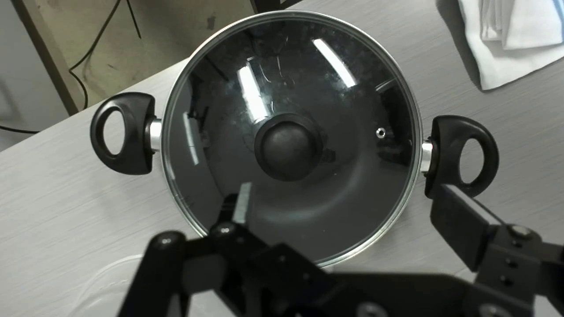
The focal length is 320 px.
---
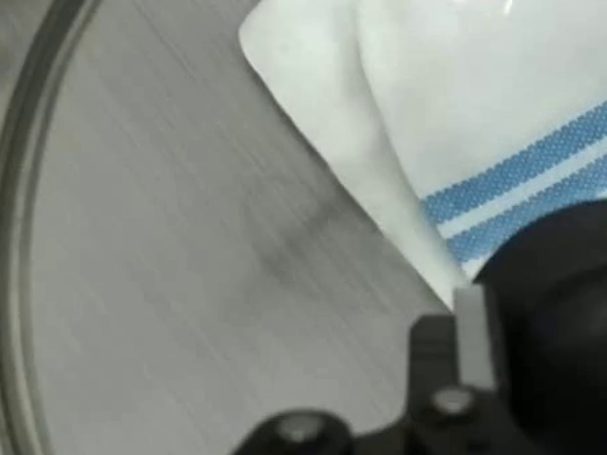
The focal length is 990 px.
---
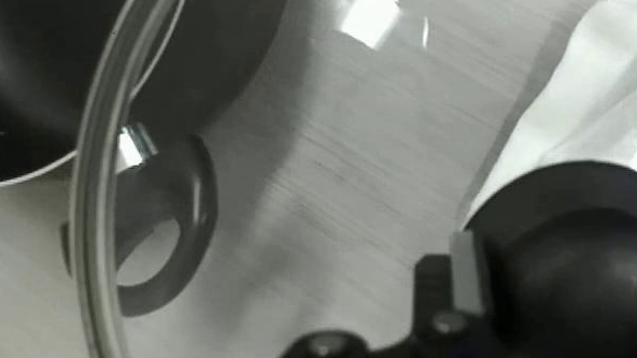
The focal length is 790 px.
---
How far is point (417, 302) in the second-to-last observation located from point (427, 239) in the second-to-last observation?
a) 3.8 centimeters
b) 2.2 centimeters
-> b
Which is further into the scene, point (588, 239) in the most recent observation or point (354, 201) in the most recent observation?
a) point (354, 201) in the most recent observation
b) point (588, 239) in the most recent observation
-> a
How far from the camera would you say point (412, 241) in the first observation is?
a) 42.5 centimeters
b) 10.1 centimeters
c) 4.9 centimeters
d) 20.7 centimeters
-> a
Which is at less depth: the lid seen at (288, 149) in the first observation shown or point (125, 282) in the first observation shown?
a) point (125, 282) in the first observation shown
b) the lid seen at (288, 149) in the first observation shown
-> b
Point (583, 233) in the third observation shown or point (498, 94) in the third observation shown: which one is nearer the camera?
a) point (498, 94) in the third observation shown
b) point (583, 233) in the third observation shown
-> b
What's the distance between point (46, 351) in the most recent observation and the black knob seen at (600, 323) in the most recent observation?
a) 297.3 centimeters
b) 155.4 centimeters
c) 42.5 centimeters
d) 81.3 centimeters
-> c
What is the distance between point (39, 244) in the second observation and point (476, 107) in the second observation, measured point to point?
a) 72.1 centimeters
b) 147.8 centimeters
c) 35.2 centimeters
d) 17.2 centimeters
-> d
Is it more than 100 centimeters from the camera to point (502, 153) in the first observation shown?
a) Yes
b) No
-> b
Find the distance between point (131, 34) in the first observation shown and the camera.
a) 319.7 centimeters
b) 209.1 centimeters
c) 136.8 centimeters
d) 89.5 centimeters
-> c
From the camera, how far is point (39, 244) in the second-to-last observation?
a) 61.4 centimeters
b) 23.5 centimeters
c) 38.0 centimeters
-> c
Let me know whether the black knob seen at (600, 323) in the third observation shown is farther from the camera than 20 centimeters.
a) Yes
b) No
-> b
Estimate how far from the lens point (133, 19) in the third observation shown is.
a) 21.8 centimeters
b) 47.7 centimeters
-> a
